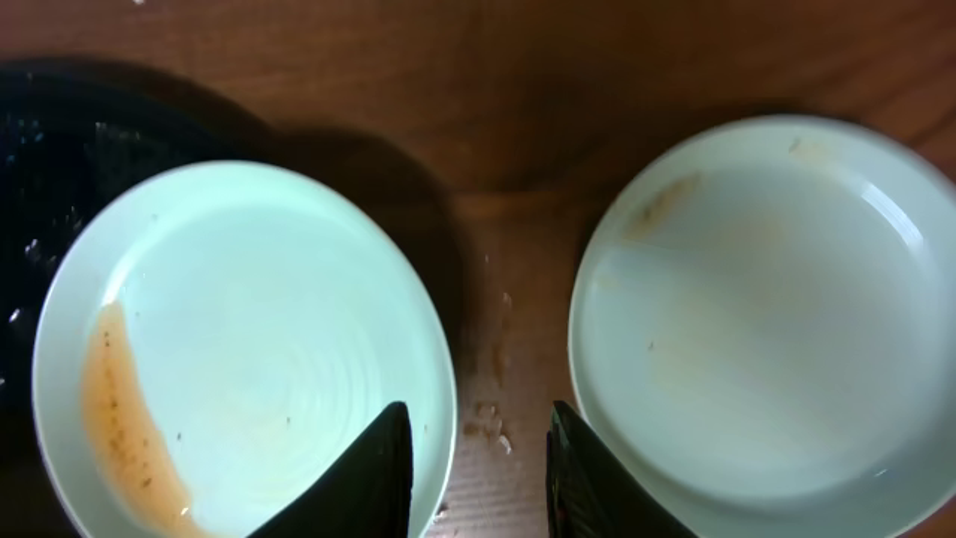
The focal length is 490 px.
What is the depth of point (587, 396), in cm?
22.2
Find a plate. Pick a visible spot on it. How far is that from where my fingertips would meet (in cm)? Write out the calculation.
Where the fingertips would meet: pixel (472, 445), depth ≈ 9.5 cm
Plate: pixel (284, 328), depth ≈ 21.6 cm
Ahead = object depth - fingertip depth = 21.6 - 9.5 = 12.1 cm
Right of the fingertips ≈ -8.4 cm
Down from the fingertips ≈ -0.8 cm
Total distance = √(ahead² + right² + down²) = √(12.1² + (-8.4)² + (-0.8)²) = 14.8 cm
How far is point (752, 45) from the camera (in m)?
0.226
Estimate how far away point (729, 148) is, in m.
0.222
